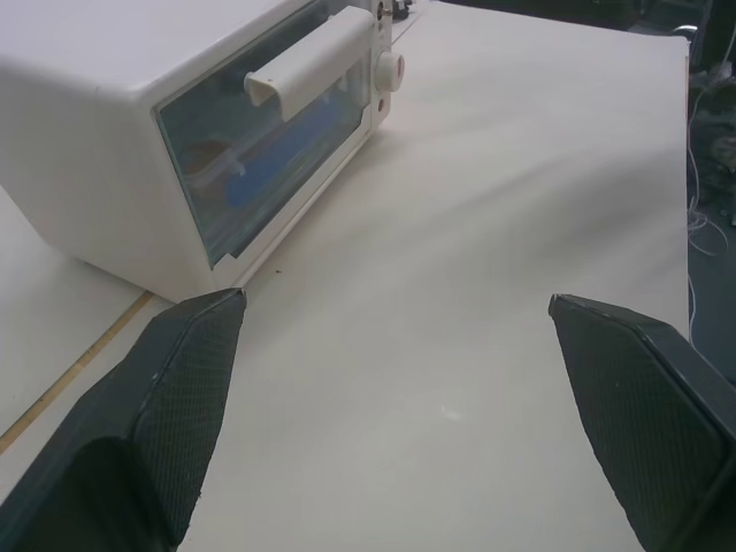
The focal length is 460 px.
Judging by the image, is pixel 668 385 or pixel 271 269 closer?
pixel 668 385

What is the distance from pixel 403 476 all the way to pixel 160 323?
0.233 m

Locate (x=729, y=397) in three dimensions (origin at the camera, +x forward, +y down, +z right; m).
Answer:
(0.061, 0.016, 0.049)

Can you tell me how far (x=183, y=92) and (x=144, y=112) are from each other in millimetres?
25

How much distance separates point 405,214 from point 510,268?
107 mm

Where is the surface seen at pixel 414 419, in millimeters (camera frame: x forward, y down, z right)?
(296, 93, 31)

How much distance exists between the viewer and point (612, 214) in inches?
16.30

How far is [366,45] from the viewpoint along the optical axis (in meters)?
0.334

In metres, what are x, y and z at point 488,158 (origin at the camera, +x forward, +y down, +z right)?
(0.474, -0.125, 0.126)

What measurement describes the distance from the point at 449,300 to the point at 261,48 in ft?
0.717

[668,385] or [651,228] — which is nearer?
[668,385]

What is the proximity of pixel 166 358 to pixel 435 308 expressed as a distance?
298 millimetres

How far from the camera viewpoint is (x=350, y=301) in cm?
35.4

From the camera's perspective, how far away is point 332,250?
1.270 feet

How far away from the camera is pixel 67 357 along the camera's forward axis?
1.064 ft

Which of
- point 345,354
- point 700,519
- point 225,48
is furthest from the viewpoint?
point 345,354

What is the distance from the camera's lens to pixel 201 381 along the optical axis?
0.248 feet

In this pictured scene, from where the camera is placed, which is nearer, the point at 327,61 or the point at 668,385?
the point at 668,385

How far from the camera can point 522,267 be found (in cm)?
37.7

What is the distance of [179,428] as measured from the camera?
0.068 metres

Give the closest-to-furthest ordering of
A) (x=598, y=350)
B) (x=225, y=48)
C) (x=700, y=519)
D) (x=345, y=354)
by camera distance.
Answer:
(x=700, y=519), (x=598, y=350), (x=225, y=48), (x=345, y=354)

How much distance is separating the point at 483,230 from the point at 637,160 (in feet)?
0.667

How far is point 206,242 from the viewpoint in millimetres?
284
